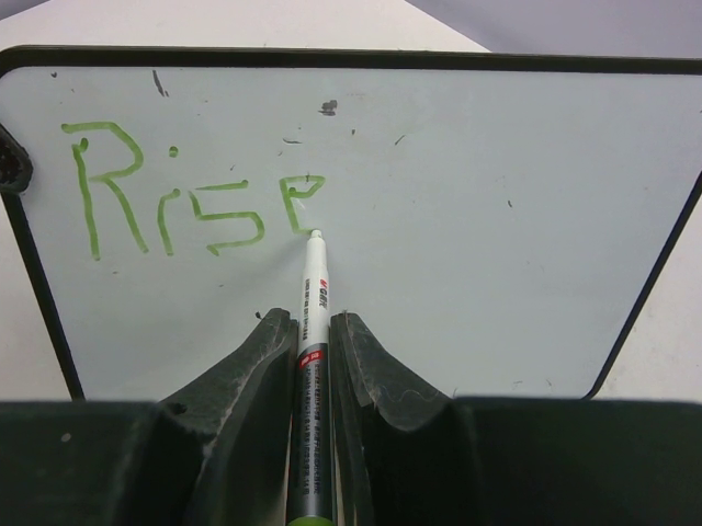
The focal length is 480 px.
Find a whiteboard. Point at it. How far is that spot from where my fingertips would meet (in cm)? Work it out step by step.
Where the fingertips would meet: pixel (312, 321), depth ≈ 14.9 cm
Whiteboard: pixel (495, 175), depth ≈ 19.7 cm
Forward = object depth − fingertip depth = 19.7 − 14.9 = 4.8 cm
Right of the fingertips ≈ 7.5 cm
Down from the fingertips ≈ -5.4 cm
Total distance = √(forward² + right² + down²) = √(4.8² + 7.5² + (-5.4)²) = 10.4 cm
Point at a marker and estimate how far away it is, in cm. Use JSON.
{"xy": [310, 501], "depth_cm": 9.0}
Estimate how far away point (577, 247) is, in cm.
22.4
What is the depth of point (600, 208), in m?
0.214
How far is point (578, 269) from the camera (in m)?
0.232
